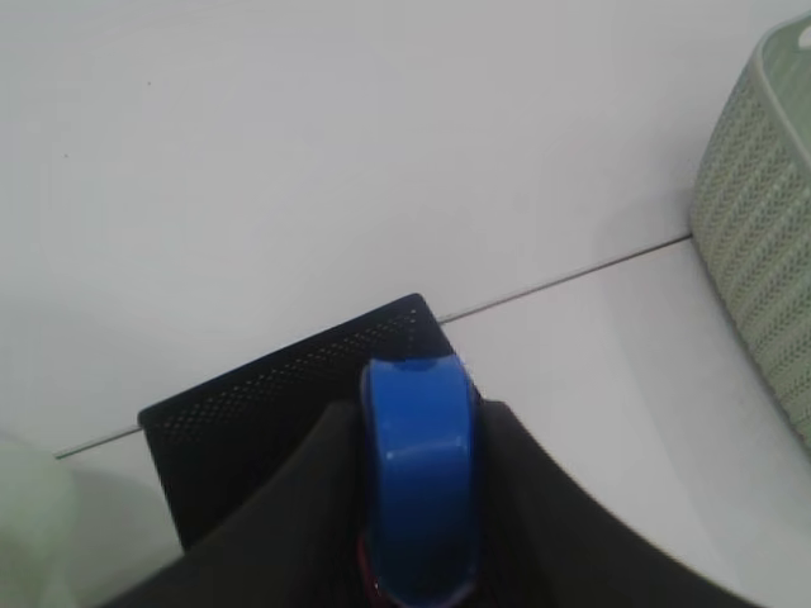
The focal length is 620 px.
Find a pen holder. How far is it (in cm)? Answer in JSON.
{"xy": [273, 392], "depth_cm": 14.5}
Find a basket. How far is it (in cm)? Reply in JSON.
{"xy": [762, 241], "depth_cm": 23.5}
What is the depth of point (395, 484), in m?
0.097
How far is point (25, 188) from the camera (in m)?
0.292
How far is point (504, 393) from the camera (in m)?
0.256
